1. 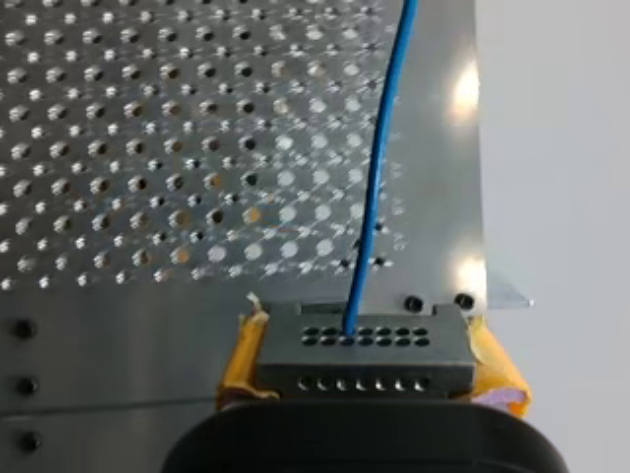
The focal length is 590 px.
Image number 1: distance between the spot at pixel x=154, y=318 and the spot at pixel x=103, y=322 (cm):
3
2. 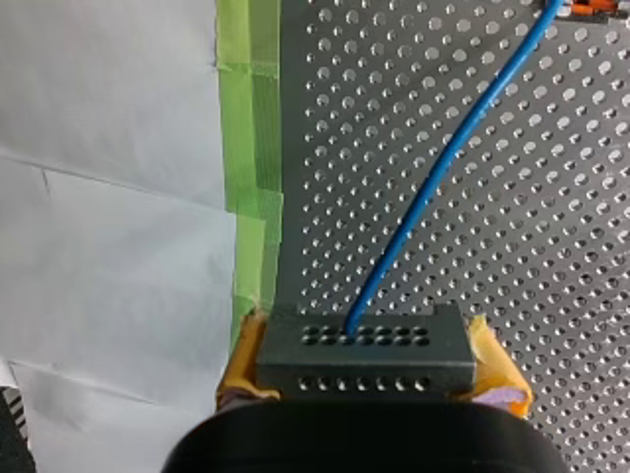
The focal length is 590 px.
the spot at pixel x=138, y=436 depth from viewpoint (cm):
67
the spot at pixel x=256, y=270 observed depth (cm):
54
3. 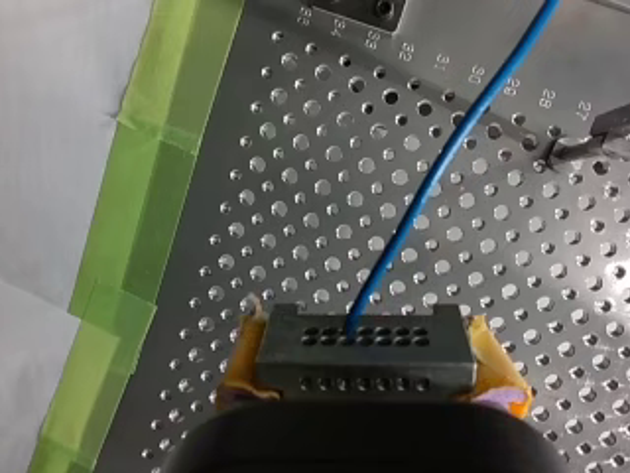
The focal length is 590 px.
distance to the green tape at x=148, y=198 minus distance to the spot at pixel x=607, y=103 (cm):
5
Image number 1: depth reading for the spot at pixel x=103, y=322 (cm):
33
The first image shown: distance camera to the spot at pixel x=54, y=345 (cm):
33
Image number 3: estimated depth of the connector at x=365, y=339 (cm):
12
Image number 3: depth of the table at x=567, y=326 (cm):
32
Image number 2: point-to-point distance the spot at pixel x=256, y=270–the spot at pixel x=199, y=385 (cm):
16
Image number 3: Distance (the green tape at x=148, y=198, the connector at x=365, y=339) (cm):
26
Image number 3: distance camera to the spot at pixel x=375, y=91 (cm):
33
